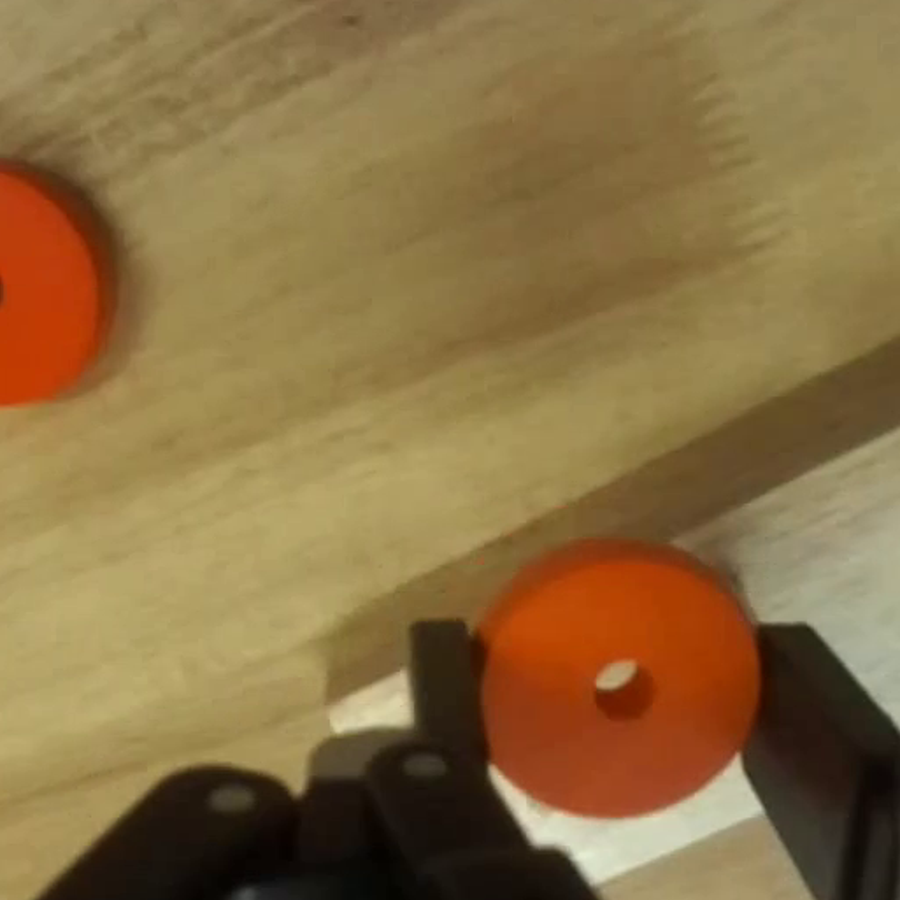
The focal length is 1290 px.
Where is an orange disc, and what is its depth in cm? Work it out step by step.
Position in the image: (618, 627)
Opposite edges: (615, 541), (627, 817)
Apparent span = √((627 - 615)² + (817 - 541)²) = 276 px
True span ≈ 3.6 cm
Distance from the camera = focal length × true span / apparent span = 1290 × 3.6 / 276 = 16.8 cm
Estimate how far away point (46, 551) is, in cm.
22.0
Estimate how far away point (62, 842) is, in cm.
24.4
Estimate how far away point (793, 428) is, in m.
0.207
